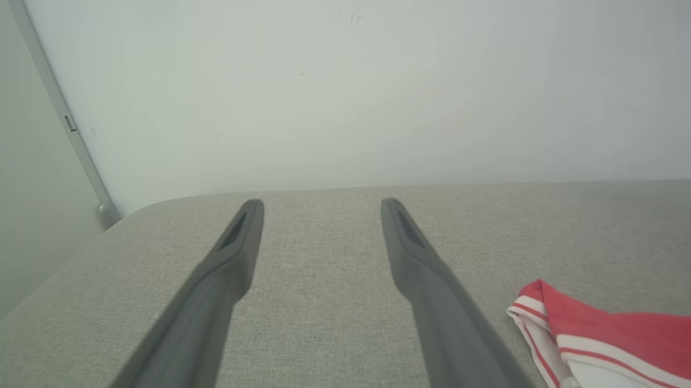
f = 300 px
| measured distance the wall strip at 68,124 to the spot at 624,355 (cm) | 97.6 |
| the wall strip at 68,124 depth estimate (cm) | 64.1 |
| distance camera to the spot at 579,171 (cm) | 65.2 |
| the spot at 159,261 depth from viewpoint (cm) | 33.6 |
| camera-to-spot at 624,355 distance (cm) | 18.6 |
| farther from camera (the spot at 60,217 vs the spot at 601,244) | spot at 60,217 |
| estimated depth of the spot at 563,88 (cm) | 57.4 |
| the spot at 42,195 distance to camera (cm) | 58.3 |
